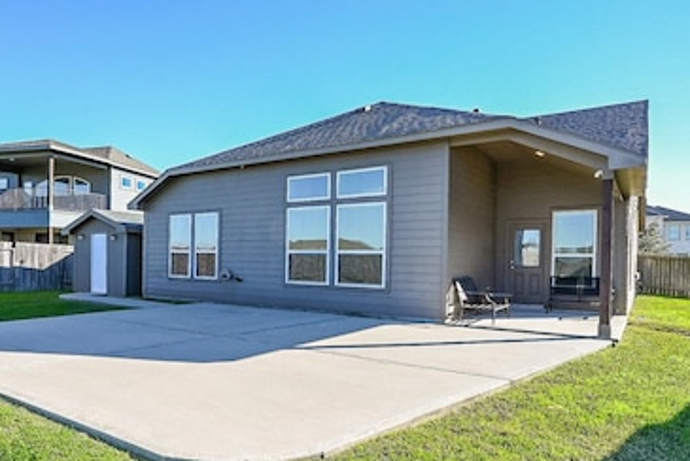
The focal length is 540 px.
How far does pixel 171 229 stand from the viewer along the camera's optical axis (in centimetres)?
1407

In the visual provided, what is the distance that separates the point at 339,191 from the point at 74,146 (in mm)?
19094

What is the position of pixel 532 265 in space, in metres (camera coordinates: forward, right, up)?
(12.95, 4.16, -0.84)

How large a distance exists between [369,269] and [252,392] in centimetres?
616

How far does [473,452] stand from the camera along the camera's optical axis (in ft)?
11.5

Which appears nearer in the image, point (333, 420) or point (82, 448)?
point (82, 448)

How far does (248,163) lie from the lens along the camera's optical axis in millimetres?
12060

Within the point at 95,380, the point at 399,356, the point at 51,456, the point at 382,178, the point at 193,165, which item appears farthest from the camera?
the point at 193,165

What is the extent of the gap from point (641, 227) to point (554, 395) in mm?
14183

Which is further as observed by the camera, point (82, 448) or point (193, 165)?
point (193, 165)

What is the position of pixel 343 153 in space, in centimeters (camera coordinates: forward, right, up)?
(1110, -11, 152)

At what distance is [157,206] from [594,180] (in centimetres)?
1055

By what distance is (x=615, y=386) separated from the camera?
556 cm

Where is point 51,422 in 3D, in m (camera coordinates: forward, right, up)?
(3.70, -2.20, -1.44)

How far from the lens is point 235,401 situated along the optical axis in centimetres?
436

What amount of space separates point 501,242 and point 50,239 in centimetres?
1849

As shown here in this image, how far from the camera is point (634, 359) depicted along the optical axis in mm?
6956

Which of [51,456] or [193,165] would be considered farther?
[193,165]

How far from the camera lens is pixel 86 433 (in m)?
3.50

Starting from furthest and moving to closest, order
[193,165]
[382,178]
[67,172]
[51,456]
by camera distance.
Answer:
[67,172]
[193,165]
[382,178]
[51,456]

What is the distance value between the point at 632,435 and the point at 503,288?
30.7ft

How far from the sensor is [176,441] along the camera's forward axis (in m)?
3.34

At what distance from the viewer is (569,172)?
12498 millimetres
